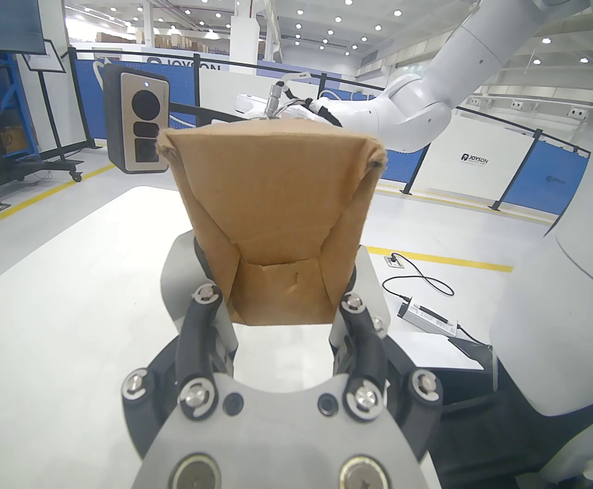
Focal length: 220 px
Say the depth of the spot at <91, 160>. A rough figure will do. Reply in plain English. About 8 ft from the camera.
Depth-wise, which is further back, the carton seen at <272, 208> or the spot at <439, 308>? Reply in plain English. I'd go with the spot at <439, 308>.
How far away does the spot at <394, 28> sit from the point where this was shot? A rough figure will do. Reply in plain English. The spot at <394, 28> sits about 16 ft away.
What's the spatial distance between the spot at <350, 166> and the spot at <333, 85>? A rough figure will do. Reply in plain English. I'd say 10 ft.
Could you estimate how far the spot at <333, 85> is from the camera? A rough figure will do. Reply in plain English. Close to 8 ft.
